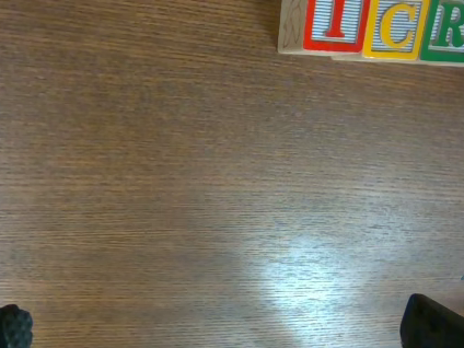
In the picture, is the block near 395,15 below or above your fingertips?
Above.
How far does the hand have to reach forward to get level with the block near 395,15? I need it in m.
Around 0.111m.
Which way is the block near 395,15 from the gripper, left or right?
Right.
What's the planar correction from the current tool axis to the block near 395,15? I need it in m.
Right: 0.088m, up: 0.076m.
